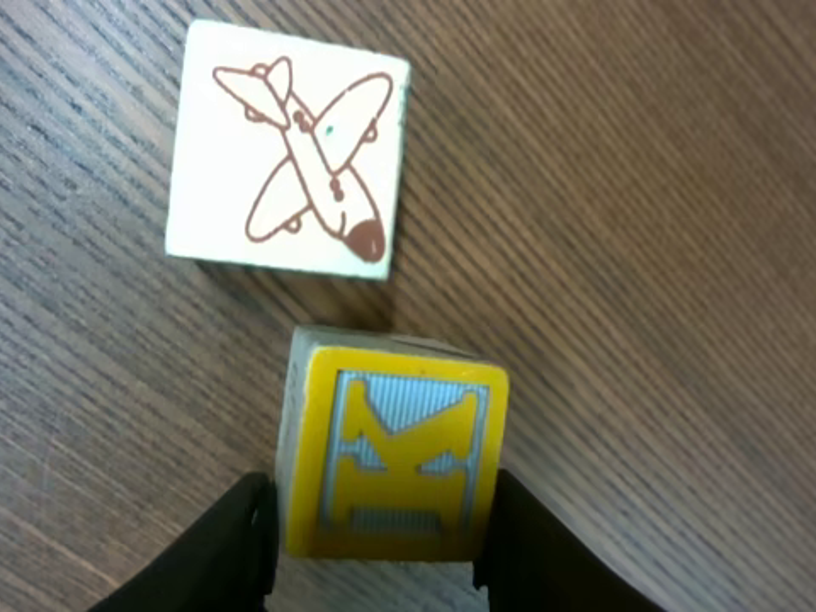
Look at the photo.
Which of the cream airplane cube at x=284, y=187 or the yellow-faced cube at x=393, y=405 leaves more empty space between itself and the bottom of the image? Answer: The cream airplane cube
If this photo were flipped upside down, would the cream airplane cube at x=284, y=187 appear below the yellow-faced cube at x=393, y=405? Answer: Yes
